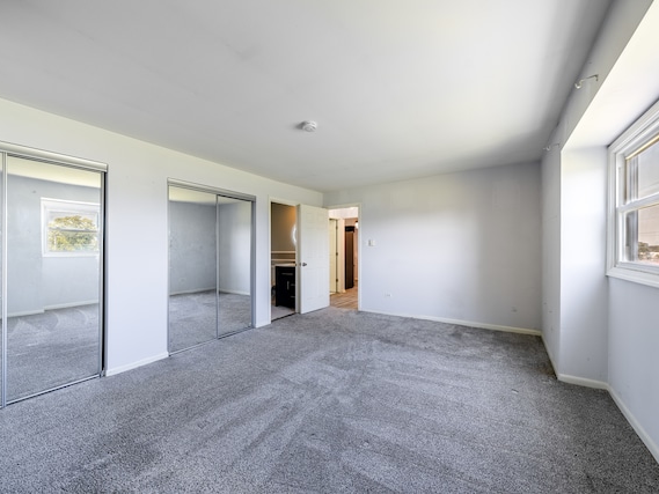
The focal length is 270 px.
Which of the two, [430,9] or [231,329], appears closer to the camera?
[430,9]

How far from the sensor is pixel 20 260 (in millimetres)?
2550

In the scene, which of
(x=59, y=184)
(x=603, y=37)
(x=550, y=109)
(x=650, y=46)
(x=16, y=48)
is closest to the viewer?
(x=650, y=46)

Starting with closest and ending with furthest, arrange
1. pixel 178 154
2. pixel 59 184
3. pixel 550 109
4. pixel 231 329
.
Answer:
pixel 550 109 → pixel 59 184 → pixel 178 154 → pixel 231 329

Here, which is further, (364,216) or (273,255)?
(273,255)

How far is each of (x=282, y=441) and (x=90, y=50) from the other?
2735 millimetres

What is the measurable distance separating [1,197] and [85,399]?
1.83 m

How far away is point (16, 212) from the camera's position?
2.51 m

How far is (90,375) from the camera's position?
2.84 metres

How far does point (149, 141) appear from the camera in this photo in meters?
3.17

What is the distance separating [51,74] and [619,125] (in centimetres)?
410

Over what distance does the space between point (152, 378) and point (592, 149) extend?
4716 millimetres

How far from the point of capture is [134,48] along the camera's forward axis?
1.68 meters

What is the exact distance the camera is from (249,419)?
2075 mm

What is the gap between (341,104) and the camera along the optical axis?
2285 mm

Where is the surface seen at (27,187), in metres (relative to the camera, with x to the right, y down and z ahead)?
(-2.68, -0.53, 2.57)

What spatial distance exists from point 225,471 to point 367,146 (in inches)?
125

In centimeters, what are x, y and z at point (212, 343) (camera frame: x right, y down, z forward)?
(-158, 132, 379)

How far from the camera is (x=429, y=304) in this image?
15.2 feet

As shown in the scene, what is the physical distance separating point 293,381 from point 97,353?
2040 mm

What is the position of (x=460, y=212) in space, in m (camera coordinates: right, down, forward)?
(2.18, -0.57, 4.33)

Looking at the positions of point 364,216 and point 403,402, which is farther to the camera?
point 364,216

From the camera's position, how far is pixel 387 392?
2.39 meters
